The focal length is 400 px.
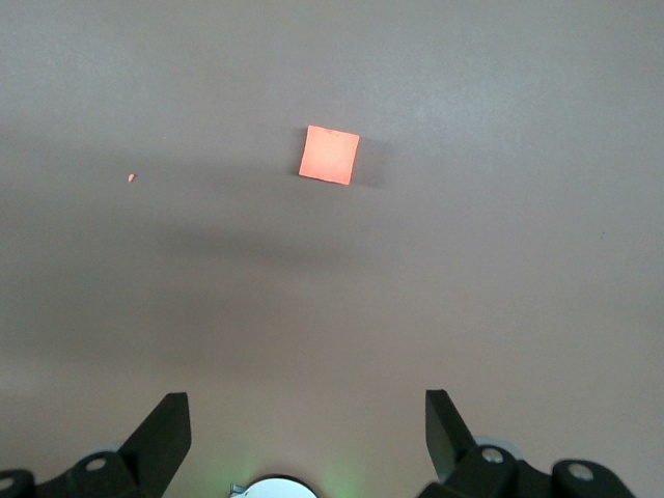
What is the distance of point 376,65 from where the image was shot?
0.504m

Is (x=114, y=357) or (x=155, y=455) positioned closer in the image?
(x=155, y=455)

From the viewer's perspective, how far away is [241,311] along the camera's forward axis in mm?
603

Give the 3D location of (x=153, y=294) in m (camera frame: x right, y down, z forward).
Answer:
(-0.275, 0.066, 0.605)

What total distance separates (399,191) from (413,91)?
0.418 ft

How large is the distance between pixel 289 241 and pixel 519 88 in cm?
35.8

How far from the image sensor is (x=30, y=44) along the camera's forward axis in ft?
1.715

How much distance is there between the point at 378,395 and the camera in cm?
62.5

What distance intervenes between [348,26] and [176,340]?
1.675ft

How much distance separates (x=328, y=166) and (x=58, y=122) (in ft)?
1.258

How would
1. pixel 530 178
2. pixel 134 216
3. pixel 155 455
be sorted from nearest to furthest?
pixel 155 455 → pixel 530 178 → pixel 134 216

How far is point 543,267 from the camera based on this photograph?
0.556 metres

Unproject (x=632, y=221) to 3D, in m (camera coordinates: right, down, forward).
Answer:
(0.398, -0.039, 0.532)

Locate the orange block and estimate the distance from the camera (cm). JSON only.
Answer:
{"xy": [329, 155], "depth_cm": 48.7}

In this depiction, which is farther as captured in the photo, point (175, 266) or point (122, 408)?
point (122, 408)

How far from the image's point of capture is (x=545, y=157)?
0.518 metres

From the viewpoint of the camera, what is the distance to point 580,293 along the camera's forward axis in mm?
562

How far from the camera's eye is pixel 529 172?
524 mm
